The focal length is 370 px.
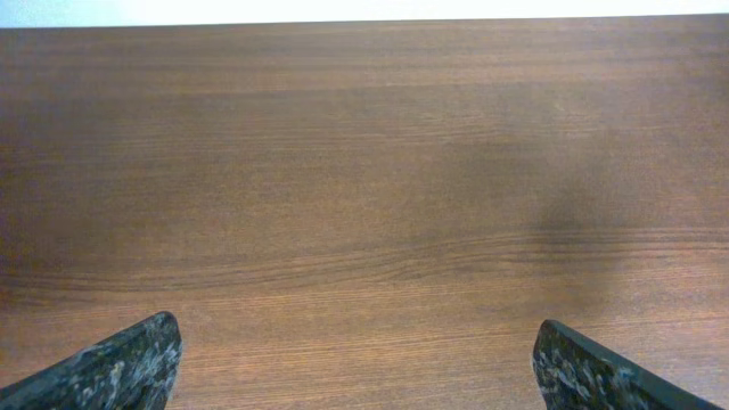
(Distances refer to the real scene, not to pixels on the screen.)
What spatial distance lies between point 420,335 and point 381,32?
0.45 meters

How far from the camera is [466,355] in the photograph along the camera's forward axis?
347mm

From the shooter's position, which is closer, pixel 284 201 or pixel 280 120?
pixel 284 201

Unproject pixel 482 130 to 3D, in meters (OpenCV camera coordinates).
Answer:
(0.153, -0.099, 0.485)

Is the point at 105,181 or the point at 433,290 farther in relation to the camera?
the point at 105,181

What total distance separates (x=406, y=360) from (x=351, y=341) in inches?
2.12

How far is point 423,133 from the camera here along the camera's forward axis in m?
0.48

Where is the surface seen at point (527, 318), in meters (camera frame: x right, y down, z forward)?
(0.162, 0.112, 0.368)

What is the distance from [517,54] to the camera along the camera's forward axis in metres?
0.56

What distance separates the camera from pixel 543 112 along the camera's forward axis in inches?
19.96

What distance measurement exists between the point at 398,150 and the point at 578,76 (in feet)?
1.03

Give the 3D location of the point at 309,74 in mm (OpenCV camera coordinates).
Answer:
(-79, -184, 517)

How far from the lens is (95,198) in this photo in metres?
0.41

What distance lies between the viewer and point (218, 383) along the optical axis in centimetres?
32.5

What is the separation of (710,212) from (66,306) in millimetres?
712

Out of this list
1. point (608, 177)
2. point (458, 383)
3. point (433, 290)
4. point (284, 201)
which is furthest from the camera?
point (608, 177)

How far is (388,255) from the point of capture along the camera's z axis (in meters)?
0.39

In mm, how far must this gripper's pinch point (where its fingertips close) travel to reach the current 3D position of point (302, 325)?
277

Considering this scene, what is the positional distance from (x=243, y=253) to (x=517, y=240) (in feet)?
0.97

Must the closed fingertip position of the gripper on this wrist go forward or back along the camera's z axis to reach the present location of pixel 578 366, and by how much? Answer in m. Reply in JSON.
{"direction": "back", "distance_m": 0.017}

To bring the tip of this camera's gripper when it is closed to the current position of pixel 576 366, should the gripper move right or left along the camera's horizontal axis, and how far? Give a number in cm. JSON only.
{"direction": "right", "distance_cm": 4.7}

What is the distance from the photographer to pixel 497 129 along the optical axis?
0.49 m

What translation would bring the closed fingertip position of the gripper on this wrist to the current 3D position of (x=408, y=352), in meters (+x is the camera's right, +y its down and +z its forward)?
(0.041, 0.104, 0.251)

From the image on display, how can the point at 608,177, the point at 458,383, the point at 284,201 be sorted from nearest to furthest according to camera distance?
1. the point at 458,383
2. the point at 284,201
3. the point at 608,177

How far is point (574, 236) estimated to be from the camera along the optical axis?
41.5 centimetres

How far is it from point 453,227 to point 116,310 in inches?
13.78

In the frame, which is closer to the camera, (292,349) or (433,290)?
(292,349)
